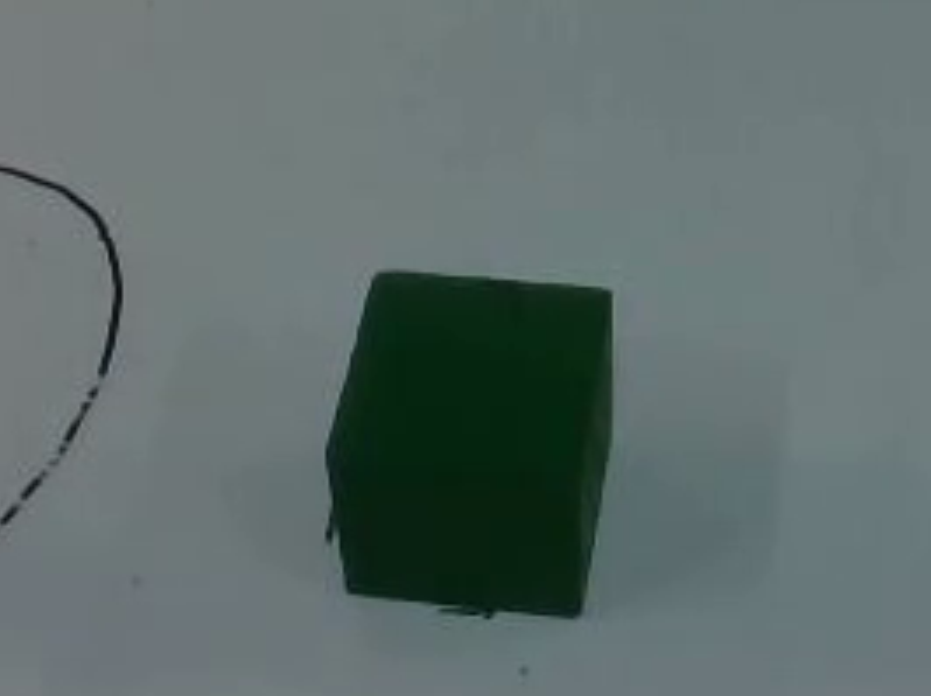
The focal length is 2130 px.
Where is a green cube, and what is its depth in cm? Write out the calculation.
Position in the image: (474, 407)
Opposite edges: (451, 608), (484, 280)
Size in pixels = √((484 − 451)² + (608 − 280)²) = 330 px
Physical size ≈ 6.6 cm
Depth = focal length × physical size / size in pixels = 2130 × 6.6 / 330 = 42.6 cm
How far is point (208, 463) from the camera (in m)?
0.459
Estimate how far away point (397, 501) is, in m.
0.401
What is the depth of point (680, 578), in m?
0.435
